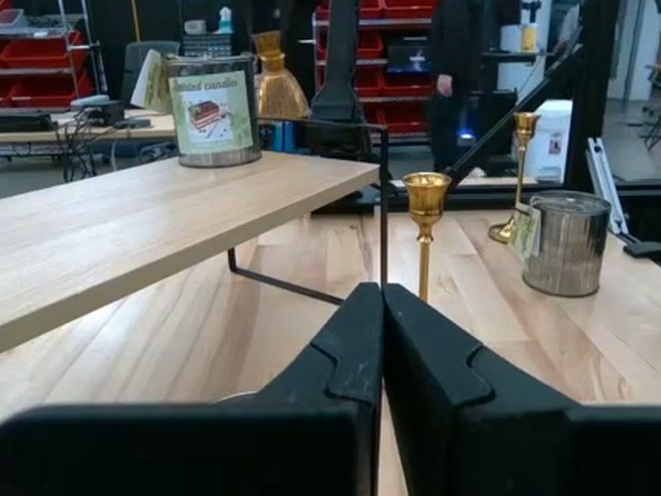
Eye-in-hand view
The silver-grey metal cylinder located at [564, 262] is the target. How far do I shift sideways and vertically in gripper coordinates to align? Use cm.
Shift 21.6 centimetres to the right and 15.1 centimetres down.
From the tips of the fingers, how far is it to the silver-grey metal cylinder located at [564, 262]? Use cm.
I estimate 44.4 centimetres.
